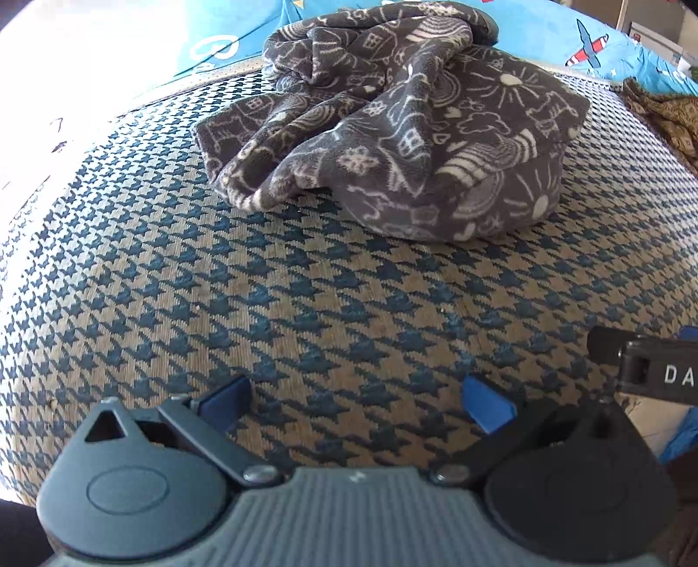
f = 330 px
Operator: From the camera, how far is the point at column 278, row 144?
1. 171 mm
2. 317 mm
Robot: 1. 171 mm
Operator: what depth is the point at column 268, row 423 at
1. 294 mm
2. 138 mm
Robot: 2. 138 mm
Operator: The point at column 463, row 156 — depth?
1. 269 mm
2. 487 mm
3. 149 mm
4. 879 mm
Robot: 3. 149 mm
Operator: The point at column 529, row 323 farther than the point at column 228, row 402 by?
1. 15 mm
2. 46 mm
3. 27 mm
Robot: 2. 46 mm
